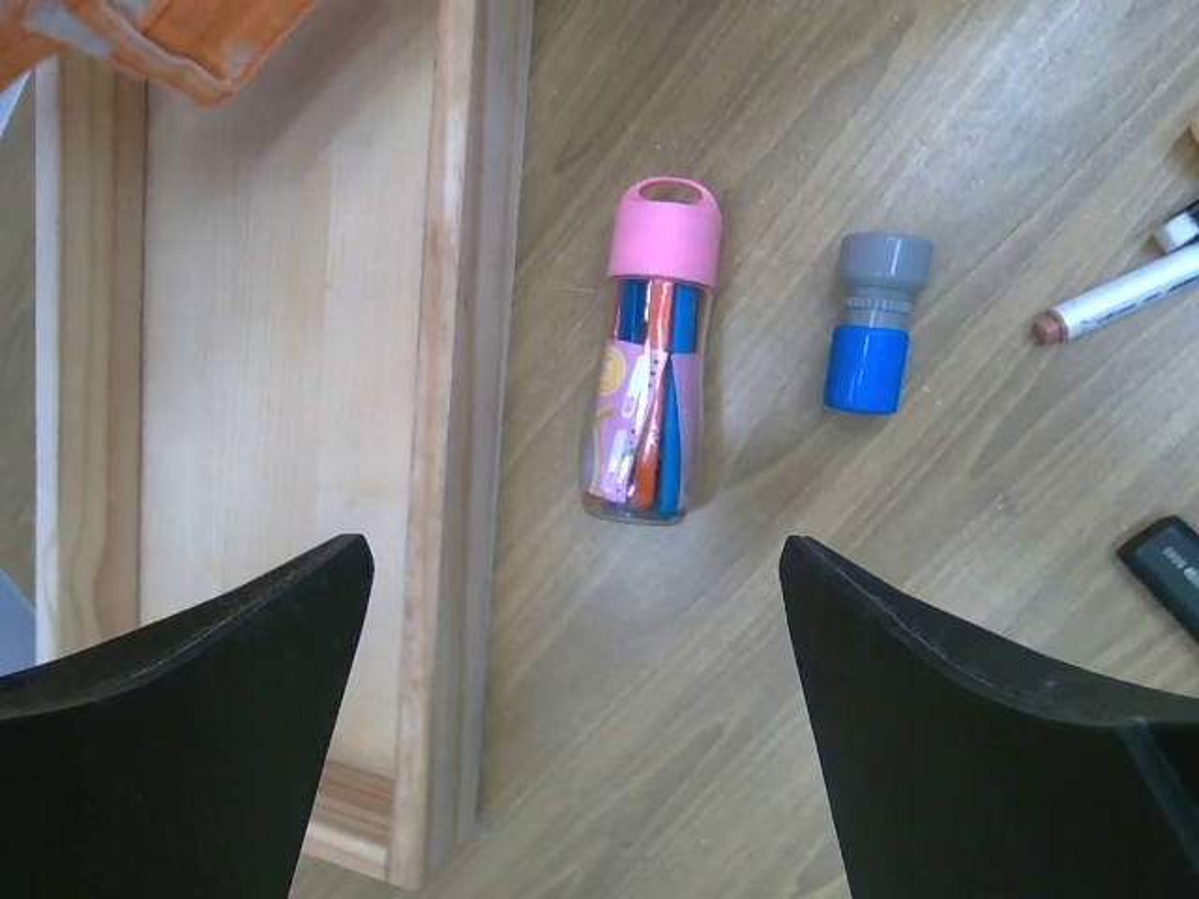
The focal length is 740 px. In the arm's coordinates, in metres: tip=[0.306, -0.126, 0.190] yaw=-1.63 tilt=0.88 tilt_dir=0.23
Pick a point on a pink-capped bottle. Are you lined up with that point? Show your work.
Pink-capped bottle: at (639, 467)
Going straight down, the gripper lands at: (726, 485)
Offset right in the image ≈ -0.026 m
Offset up in the image ≈ 0.010 m
Image right, in the arm's axes = (cos(yaw), sin(yaw)) = (cos(-1.63), sin(-1.63)) = (-0.059, -0.998)
Image up, in the arm's axes = (-sin(yaw), cos(yaw)) = (0.998, -0.059)
Move = offset right · image right + offset up · image up = -0.026 · (-0.059, -0.998) + 0.010 · (0.998, -0.059) = (0.012, 0.025) m
New position = tip + move = (0.306, -0.126) + (0.012, 0.025) = (0.318, -0.101) m
Length of the move = √(0.012² + 0.025²) = 0.028 m
Lined up (within 0.02 m)? 0.028 ≥ 0.02, so no
